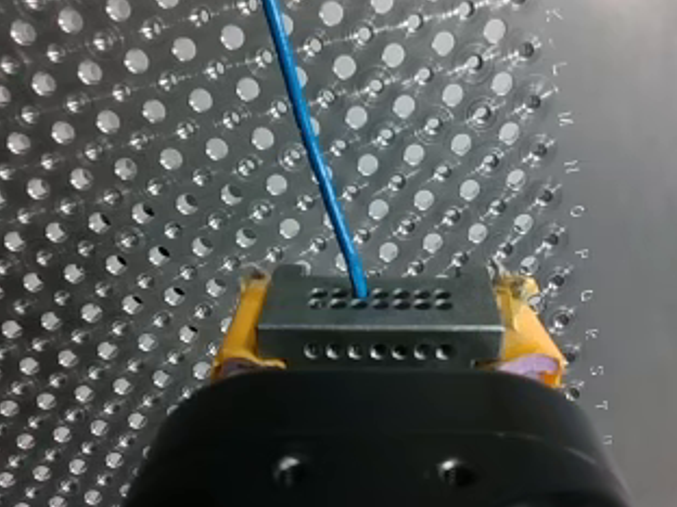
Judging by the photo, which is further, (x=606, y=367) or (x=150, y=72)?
(x=606, y=367)

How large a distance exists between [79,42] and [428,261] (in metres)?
0.167

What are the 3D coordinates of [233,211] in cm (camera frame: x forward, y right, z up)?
(28.4, -4.5, 1.8)

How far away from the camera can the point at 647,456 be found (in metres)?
0.315

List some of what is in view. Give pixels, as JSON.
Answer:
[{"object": "blue cable", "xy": [311, 157]}, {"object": "dark grey connector", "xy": [376, 319]}]

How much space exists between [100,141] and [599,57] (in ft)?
0.669

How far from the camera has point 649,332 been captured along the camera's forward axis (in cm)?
29.0

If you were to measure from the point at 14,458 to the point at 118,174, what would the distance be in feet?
0.556

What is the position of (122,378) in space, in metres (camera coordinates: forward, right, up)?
(0.320, -0.104, -0.060)

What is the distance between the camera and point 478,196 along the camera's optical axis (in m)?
0.273

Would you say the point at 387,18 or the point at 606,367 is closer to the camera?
the point at 387,18

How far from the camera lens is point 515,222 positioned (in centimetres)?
27.6

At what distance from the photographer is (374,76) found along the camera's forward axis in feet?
0.848

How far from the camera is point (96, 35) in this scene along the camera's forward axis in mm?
262

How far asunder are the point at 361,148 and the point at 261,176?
44 millimetres

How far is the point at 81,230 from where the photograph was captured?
0.960ft

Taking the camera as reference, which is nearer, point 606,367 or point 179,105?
point 179,105

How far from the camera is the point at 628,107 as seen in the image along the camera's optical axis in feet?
0.837
